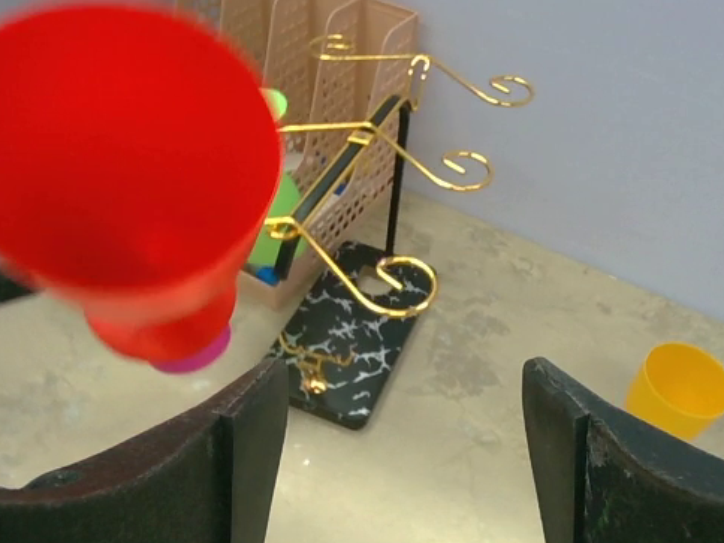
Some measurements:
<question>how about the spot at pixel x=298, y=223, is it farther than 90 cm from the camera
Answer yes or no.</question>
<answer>No</answer>
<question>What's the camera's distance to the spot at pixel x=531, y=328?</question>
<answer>76.0 cm</answer>
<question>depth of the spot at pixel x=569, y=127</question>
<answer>75.3 cm</answer>
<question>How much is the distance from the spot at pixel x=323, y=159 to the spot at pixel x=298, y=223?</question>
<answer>44.9 cm</answer>
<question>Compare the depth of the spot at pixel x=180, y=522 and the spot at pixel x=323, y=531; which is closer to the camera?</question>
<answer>The spot at pixel x=180, y=522</answer>
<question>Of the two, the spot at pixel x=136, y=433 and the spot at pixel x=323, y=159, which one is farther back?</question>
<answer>The spot at pixel x=323, y=159</answer>
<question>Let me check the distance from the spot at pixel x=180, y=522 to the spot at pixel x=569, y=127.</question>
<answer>76.6 cm</answer>
